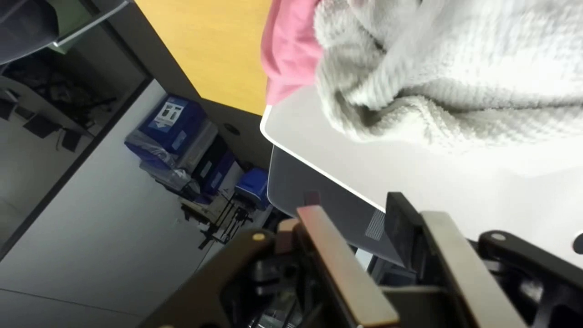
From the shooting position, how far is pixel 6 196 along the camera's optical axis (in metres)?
3.832

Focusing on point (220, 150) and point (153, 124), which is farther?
point (220, 150)

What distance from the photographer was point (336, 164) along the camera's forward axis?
0.447 meters

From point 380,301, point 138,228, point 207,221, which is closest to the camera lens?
point 380,301

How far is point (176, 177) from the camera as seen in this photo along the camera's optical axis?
13.113ft

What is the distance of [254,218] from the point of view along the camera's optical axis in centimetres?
548.3

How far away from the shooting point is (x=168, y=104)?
157.17 inches

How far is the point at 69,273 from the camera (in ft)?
11.957

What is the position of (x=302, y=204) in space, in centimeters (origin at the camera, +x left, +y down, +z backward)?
(-2.1, 9.0, -78.1)

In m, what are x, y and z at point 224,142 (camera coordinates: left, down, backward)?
(0.918, -0.311, -4.479)

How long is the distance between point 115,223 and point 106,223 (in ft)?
0.327

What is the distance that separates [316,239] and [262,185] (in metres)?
4.633

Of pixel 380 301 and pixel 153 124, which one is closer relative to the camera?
pixel 380 301

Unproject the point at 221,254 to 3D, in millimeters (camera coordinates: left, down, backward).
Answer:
(23, 28, -105)

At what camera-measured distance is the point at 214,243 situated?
5323 mm

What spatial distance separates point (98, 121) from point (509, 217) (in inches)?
226.10

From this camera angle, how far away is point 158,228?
4411 mm

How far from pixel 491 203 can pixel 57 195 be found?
3909 mm

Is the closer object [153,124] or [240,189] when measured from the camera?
[153,124]

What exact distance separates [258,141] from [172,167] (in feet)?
3.336

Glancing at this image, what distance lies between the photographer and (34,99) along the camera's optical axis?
447.6 cm

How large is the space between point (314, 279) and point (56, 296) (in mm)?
4549

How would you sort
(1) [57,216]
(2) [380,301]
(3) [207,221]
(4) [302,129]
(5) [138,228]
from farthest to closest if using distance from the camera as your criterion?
(3) [207,221] > (5) [138,228] > (1) [57,216] > (4) [302,129] > (2) [380,301]
